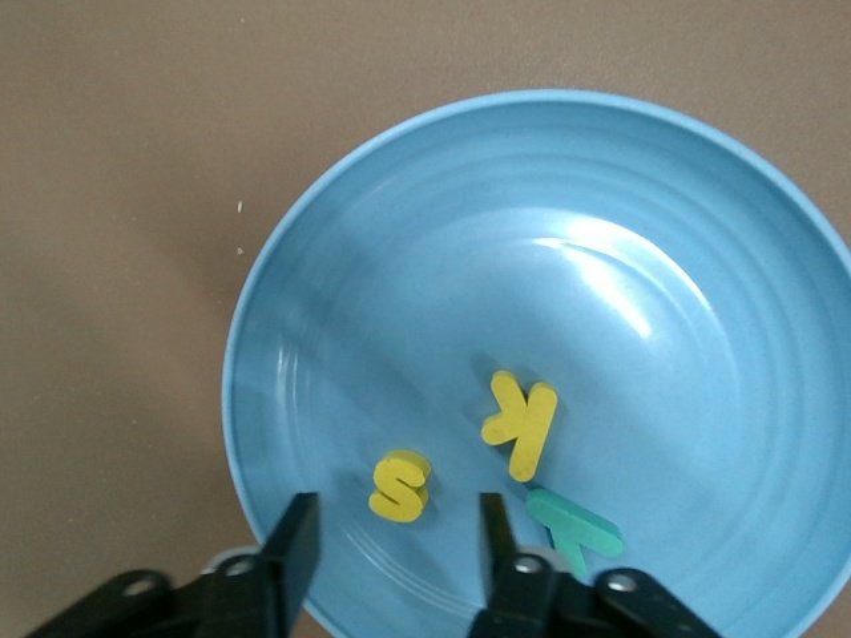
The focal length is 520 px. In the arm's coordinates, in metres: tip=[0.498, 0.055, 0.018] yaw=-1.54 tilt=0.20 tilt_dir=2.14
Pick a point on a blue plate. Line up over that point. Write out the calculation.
Blue plate: at (592, 245)
Going straight down, the gripper lands at: (407, 494)
Offset right in the picture ≈ 0.060 m
Offset up in the picture ≈ 0.085 m
Picture right, in the arm's axes = (cos(yaw), sin(yaw)) = (cos(-1.54), sin(-1.54)) = (0.031, -1.000)
Picture up, in the arm's axes = (-sin(yaw), cos(yaw)) = (1.000, 0.031)
Move = offset right × picture right + offset up × picture up = 0.060 × (0.031, -1.000) + 0.085 × (1.000, 0.031) = (0.087, -0.057) m
Goal = tip + move = (0.498, 0.055) + (0.087, -0.057) = (0.585, -0.002) m
Length of the move = √(0.087² + (-0.057)²) = 0.104 m
Lined up before the move (within 0.02 m)? 0.104 ≥ 0.02, so no
